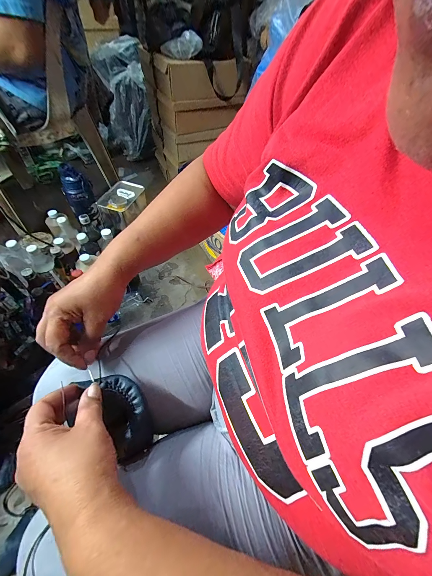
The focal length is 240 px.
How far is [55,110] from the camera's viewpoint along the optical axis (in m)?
0.713

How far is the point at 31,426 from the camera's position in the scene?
20.8 centimetres

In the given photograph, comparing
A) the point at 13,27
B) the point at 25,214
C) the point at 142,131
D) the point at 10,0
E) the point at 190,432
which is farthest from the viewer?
the point at 142,131

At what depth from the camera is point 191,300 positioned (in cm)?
88.5

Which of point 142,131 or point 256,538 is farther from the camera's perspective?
point 142,131

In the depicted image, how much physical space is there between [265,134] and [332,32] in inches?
3.01

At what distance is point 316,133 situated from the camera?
164mm

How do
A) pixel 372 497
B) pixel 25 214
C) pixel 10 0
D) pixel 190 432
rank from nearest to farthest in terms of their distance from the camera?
pixel 372 497
pixel 190 432
pixel 10 0
pixel 25 214

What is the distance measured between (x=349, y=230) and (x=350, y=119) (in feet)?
0.215

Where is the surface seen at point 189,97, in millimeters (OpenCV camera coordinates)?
(-96, -703, 892)

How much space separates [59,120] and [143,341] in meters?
0.794

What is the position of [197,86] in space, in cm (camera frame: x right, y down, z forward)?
(-6.7, -73.6, 88.8)

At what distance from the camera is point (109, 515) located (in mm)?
165

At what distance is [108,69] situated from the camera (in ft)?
4.023

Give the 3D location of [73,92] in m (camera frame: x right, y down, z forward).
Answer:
(-0.426, -0.583, 0.724)

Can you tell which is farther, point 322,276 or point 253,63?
point 253,63

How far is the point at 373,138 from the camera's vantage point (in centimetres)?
13.9

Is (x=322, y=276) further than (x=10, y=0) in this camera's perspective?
No

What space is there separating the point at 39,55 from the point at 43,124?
16.2cm

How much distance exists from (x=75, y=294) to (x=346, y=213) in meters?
0.267

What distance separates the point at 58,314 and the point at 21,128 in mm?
735

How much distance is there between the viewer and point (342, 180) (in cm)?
15.8

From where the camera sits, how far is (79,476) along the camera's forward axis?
178 mm
